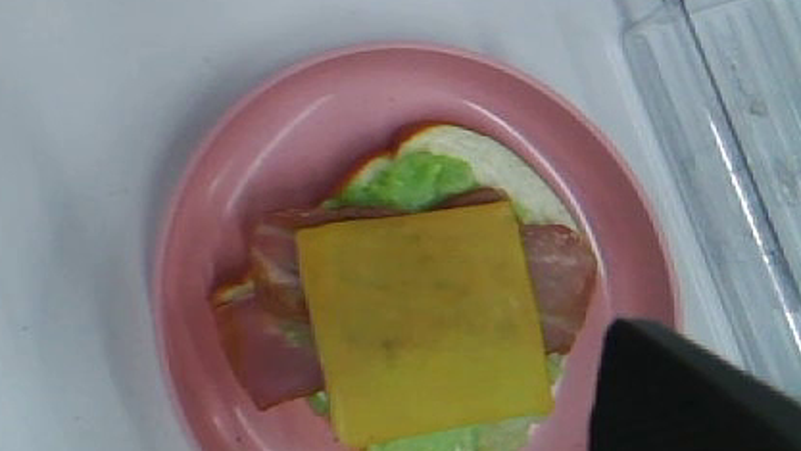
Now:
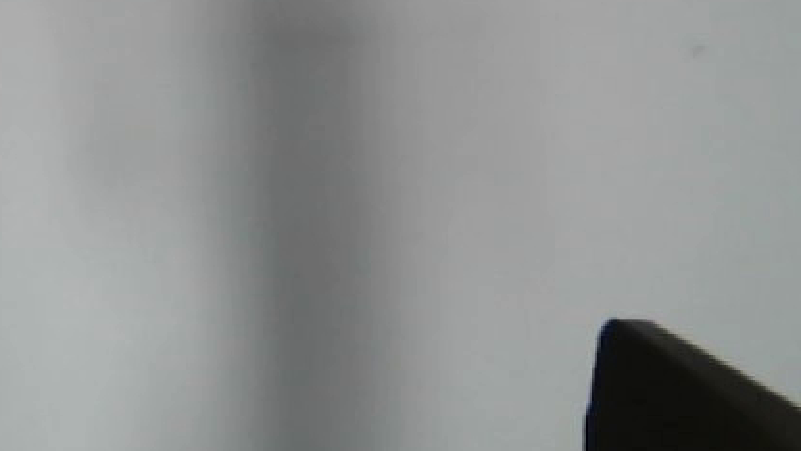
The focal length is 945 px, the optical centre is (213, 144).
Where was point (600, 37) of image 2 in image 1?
out of view
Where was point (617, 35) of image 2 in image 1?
out of view
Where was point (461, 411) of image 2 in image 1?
out of view
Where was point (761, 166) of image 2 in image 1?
out of view
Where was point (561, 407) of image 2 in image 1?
out of view
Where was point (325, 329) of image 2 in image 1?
out of view
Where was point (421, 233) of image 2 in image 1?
out of view
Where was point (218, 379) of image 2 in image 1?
out of view
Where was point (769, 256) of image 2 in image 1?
out of view
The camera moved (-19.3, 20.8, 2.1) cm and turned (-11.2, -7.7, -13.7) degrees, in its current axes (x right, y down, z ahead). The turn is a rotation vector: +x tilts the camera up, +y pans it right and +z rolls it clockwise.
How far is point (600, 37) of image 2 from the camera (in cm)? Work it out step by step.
Same point in image 1: out of view, so can't triangulate
Depth by eye ≈ 36.8 cm
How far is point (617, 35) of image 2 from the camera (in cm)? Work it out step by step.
Same point in image 1: out of view, so can't triangulate
Depth by eye ≈ 36.8 cm
